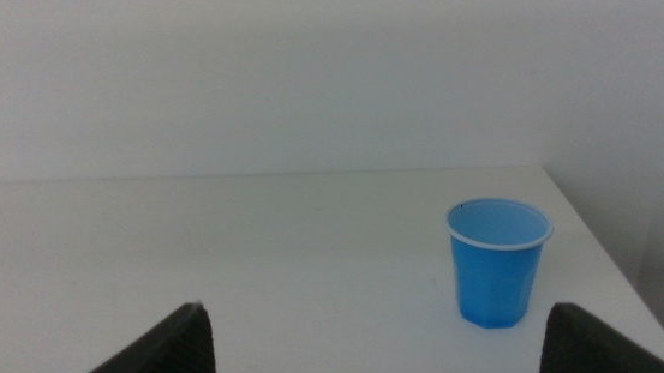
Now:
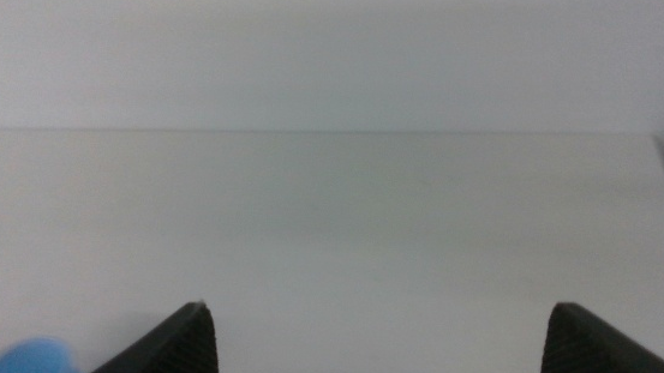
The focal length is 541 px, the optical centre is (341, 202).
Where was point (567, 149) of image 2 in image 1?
[459, 179]
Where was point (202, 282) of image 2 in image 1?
[35, 307]
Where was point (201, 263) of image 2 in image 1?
[38, 289]
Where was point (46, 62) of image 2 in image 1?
out of view
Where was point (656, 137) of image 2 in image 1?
[545, 168]
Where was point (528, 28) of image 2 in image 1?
[406, 52]
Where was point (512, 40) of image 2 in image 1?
[392, 65]
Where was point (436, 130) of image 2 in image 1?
[328, 168]
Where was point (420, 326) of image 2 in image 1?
[306, 328]
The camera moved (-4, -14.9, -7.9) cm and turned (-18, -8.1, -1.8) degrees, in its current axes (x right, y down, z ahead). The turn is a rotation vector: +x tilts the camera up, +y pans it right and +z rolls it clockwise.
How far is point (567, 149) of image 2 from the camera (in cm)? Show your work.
In image 1: (459, 179)
Lens distortion: small
With the camera's turn undone = (459, 179) rotated by (18, 8.1, 1.8) degrees = (557, 1)
Parallax in y = 1 - 149 = -148 px
Pixels from centre = 1 - 202 = -201 px
Depth = (focal length * move down - pixels from centre * move ahead) / parallax = (541 * (-14.9) - (-201) * (-7.9)) / (-148) = (-8060.9 - 1587.9) / (-148) = -9648.8 / (-148) = 65.2 cm
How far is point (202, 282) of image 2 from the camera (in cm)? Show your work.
In image 1: (35, 307)
Lens distortion: small
With the camera's turn undone = (35, 307) rotated by (18, 8.1, 1.8) degrees = (131, 126)
Parallax in y = 126 - 282 = -156 px
Pixels from centre = 126 - 202 = -76 px
Depth = (focal length * move down - pixels from centre * move ahead) / parallax = (541 * (-14.9) - (-76) * (-7.9)) / (-156) = (-8060.9 - 600.4) / (-156) = -8661.3 / (-156) = 55.5 cm
